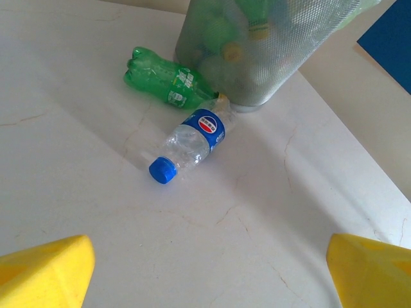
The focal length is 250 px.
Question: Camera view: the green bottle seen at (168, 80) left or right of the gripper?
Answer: Left, no doubt.

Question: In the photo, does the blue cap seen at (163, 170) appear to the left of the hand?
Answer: yep

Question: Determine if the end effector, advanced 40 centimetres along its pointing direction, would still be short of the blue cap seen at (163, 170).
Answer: nope

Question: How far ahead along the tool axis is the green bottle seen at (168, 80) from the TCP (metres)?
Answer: 0.308 metres in the pointing direction.

